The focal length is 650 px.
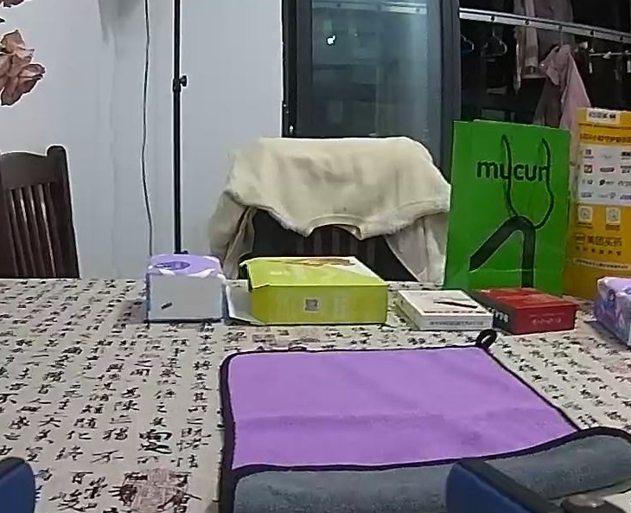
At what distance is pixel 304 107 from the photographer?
246.2 cm

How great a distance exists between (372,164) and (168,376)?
50.92 inches

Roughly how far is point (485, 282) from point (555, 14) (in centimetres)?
314.0

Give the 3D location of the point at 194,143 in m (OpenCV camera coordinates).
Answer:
(-0.433, -0.416, 2.305)

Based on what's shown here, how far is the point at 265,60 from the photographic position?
2323 mm

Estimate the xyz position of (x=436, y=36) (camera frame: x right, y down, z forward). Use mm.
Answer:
(493, -876, 2450)

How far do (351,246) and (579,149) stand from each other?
3.083 ft

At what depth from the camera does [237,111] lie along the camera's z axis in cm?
233.0

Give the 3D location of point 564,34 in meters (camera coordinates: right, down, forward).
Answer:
(1.431, -1.267, 3.335)

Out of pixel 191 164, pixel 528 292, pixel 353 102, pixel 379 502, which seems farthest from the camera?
pixel 353 102

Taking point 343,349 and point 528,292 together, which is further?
point 528,292

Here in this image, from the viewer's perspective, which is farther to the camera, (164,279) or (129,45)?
(129,45)

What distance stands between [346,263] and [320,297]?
147mm

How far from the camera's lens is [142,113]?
212.5 cm

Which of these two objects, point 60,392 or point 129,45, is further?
point 129,45

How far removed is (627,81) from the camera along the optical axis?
3371 mm

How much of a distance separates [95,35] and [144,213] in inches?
24.94

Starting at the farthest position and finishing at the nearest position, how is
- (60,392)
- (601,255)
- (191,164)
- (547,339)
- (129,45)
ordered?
(191,164) > (129,45) > (601,255) > (547,339) > (60,392)

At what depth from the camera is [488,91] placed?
11.912ft

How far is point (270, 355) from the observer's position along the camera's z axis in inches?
26.50

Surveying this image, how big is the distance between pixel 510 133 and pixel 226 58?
159.0cm

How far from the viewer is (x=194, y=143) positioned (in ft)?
7.56

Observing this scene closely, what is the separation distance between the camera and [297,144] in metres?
1.81
